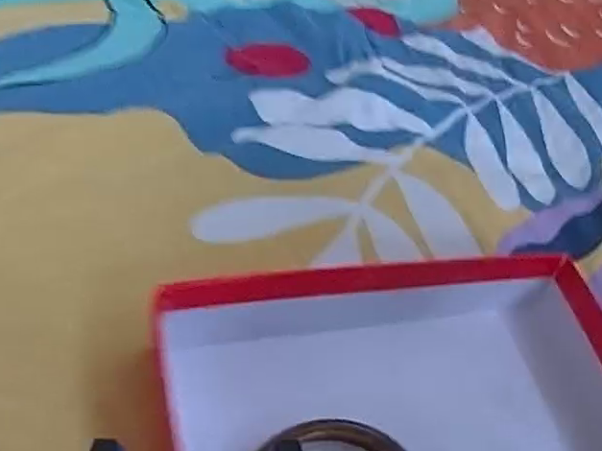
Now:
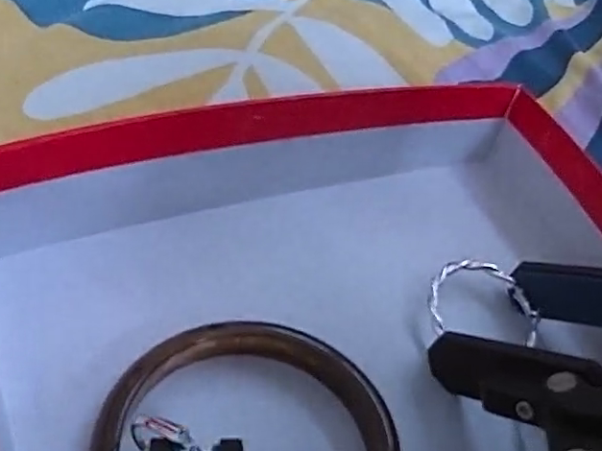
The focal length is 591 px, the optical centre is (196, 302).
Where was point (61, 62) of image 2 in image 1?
[219, 192]
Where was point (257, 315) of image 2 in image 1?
[351, 416]
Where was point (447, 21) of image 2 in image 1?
[518, 183]
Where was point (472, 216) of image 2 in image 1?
[507, 359]
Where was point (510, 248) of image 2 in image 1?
[537, 383]
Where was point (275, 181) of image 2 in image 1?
[373, 321]
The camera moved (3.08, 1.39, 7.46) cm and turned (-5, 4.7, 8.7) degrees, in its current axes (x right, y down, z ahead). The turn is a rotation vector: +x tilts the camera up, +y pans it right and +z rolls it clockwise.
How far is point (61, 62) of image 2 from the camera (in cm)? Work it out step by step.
In image 1: (219, 192)
Lens distortion: too large to triangulate
Depth ≈ 21.8 cm
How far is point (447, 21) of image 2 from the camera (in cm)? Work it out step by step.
In image 1: (518, 183)
Lens distortion: too large to triangulate
Depth ≈ 26.6 cm
